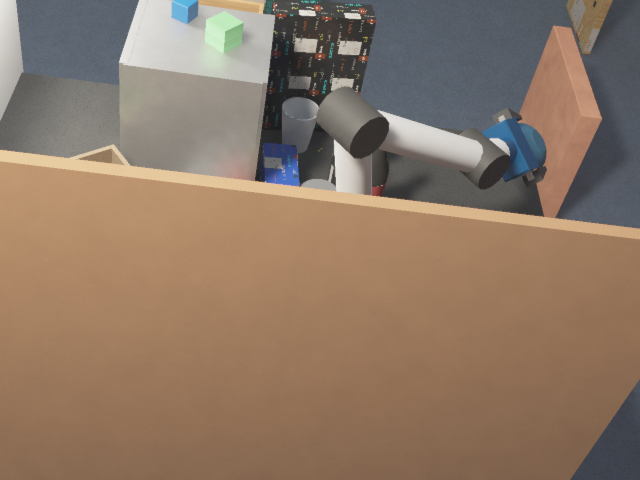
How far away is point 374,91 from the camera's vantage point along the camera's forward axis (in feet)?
11.874

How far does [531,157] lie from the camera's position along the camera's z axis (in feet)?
5.155

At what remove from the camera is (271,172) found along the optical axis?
5.416 ft

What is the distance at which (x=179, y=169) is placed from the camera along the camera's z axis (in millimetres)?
1569

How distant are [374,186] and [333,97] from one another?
38.9 cm

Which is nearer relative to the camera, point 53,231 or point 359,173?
point 53,231

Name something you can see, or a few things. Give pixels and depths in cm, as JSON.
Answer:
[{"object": "cup", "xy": [298, 122], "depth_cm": 174.9}, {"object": "box", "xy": [316, 52], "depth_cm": 173.3}]

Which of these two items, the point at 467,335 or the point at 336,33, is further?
the point at 336,33

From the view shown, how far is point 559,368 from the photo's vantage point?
131.5 cm

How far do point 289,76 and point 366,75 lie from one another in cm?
197.5

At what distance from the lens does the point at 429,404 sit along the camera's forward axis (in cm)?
138.7

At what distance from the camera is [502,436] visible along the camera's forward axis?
1.448 meters

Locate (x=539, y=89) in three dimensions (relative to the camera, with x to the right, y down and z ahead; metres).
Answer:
(0.816, -0.560, 3.280)

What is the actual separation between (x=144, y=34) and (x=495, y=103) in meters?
2.446

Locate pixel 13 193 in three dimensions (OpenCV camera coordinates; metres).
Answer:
(-0.376, -0.057, 1.082)

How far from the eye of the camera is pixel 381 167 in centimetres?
158.4

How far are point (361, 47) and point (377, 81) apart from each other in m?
1.961

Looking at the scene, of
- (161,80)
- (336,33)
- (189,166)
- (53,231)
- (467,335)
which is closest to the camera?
(53,231)
